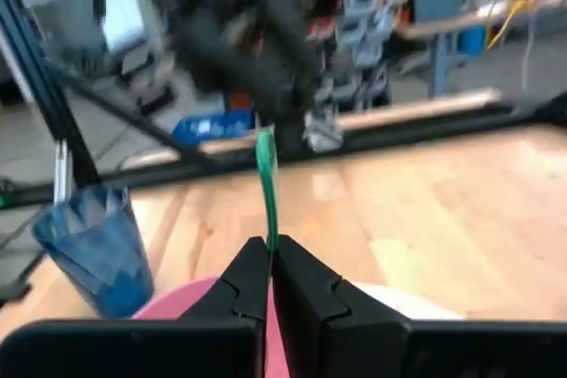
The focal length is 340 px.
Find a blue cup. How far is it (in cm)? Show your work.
Pixel: (86, 232)
Opposite edges: (69, 279), (136, 224)
Size in the image = √((136 − 69)² + (279 − 224)²) = 87 px
True size ≈ 7.6 cm
Depth = focal length × true size ÷ size in the image = 340 × 7.6 ÷ 87 = 29.7 cm
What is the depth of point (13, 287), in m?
0.413
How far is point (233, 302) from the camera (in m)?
0.063
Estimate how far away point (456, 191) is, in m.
0.398
